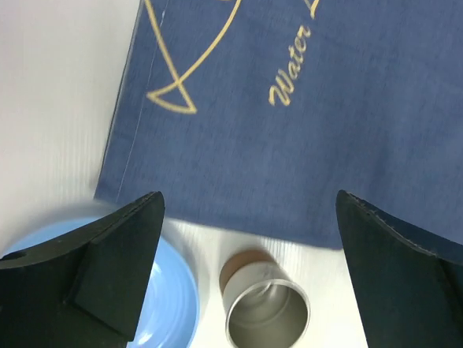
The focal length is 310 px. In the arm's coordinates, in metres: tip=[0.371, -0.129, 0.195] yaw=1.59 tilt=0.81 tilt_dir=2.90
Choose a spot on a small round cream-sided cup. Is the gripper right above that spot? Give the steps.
Small round cream-sided cup: at (266, 306)
Going straight down, the gripper lands at: (206, 161)
Error right in the image ≈ 0.058 m
Error up in the image ≈ -0.152 m
Image right, in the arm's axes = (cos(yaw), sin(yaw)) = (cos(1.59), sin(1.59)) = (-0.019, 1.000)
Image up, in the arm's axes = (-sin(yaw), cos(yaw)) = (-1.000, -0.019)
Move = error right × image right + error up × image up = 0.058 × (-0.019, 1.000) + (-0.152) × (-1.000, -0.019) = (0.151, 0.061) m
Goal = tip + move = (0.371, -0.129) + (0.151, 0.061) = (0.522, -0.068) m
Distance to move = √(0.151² + 0.061²) = 0.163 m
Lined up (within 0.02 m)? 0.163 ≥ 0.02, so no
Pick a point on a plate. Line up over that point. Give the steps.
Plate: at (169, 312)
Going straight down, the gripper lands at: (206, 161)
Error right in the image ≈ -0.042 m
Error up in the image ≈ -0.160 m
Image right, in the arm's axes = (cos(yaw), sin(yaw)) = (cos(1.59), sin(1.59)) = (-0.019, 1.000)
Image up, in the arm's axes = (-sin(yaw), cos(yaw)) = (-1.000, -0.019)
Move = error right × image right + error up × image up = -0.042 × (-0.019, 1.000) + (-0.160) × (-1.000, -0.019) = (0.161, -0.039) m
Goal = tip + move = (0.371, -0.129) + (0.161, -0.039) = (0.532, -0.168) m
Distance to move = √(0.161² + (-0.039)²) = 0.166 m
Lined up already (within 0.02 m)? 0.166 ≥ 0.02, so no
